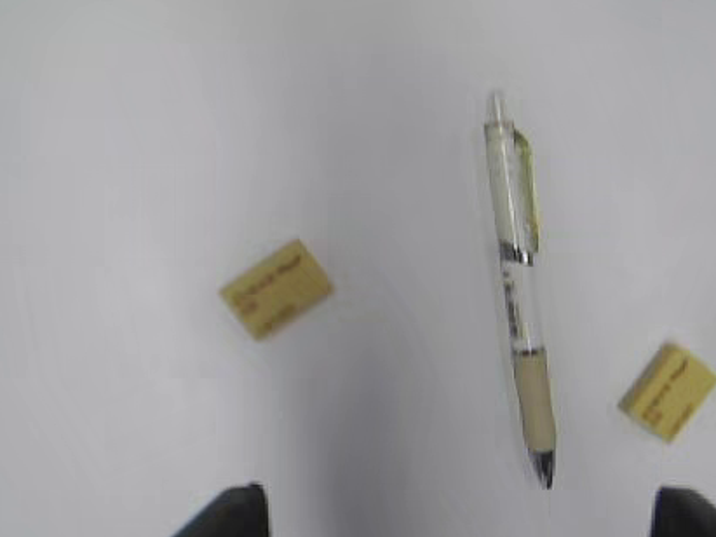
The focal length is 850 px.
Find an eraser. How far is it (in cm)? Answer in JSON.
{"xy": [673, 386], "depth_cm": 31.2}
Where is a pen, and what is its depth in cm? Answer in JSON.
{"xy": [506, 149], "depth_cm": 29.2}
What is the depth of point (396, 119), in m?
0.293
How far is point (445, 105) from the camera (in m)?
0.295
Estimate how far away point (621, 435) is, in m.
0.323
